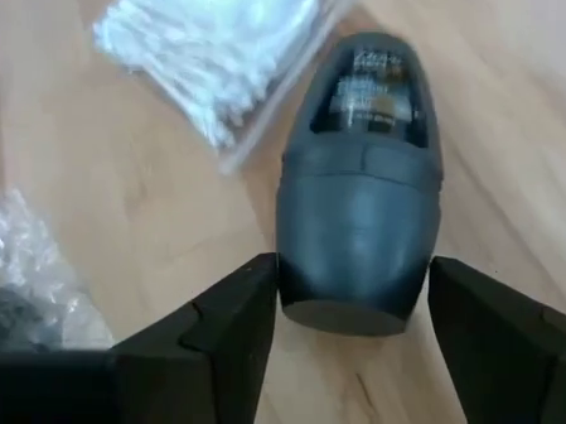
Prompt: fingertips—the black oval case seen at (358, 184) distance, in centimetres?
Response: 2.4 cm

